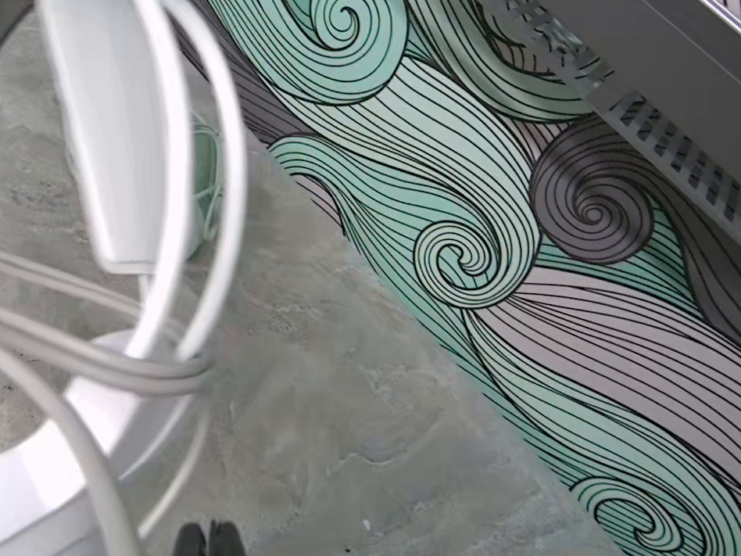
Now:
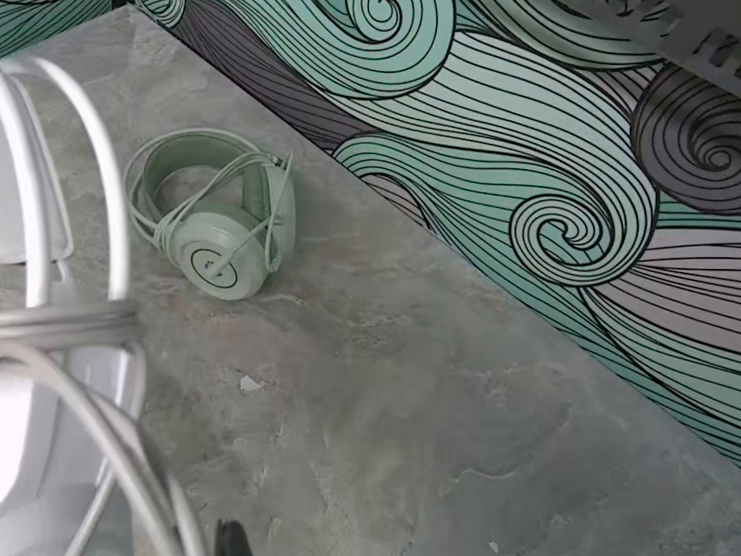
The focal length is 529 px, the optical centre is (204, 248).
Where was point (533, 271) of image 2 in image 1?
[426, 288]
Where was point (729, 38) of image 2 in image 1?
[639, 101]
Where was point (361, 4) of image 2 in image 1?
[324, 9]
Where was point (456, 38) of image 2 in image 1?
[403, 62]
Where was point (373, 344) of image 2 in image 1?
[284, 329]
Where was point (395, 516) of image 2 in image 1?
[286, 488]
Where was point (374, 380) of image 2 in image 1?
[281, 361]
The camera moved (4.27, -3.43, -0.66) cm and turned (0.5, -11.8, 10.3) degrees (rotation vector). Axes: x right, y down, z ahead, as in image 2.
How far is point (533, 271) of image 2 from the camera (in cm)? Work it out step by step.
Match in image 1: (426, 288)
Lens distortion: small
With the camera's turn undone = (426, 288) rotated by (-0.5, 11.8, -10.3) degrees = (573, 242)
Disparity in x = 573 - 533 = 40 px
Pixels from centre = 573 - 204 = 369 px
Depth = (focal length * move right - pixels from centre * move ahead) / disparity = (529 * 4.27 - 369 * (-0.66)) / 40 = (2258.83 - (-243.54)) / 40 = 2502.37 / 40 = 62.6 cm
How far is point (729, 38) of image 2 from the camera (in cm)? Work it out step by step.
Match in image 1: (639, 101)
Lens distortion: small, but non-square pixels can throw off triangulation
Estimated depth ≈ 28.7 cm
